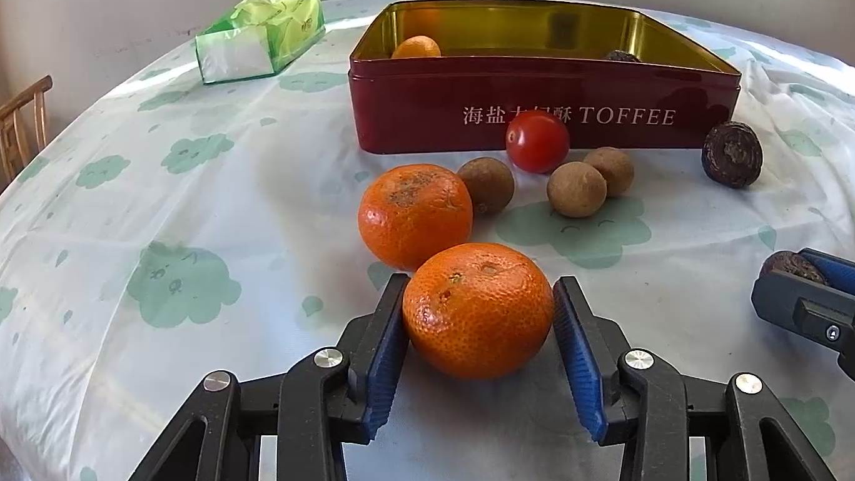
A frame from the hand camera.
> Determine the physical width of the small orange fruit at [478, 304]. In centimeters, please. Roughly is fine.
Approximately 4 cm
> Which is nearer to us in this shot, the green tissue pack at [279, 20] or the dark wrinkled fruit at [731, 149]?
The dark wrinkled fruit
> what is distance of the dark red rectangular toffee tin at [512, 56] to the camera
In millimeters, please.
Approximately 178 mm
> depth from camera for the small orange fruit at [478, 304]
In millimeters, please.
Approximately 90 mm
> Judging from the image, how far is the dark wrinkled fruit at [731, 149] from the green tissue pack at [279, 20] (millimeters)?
Approximately 370 mm
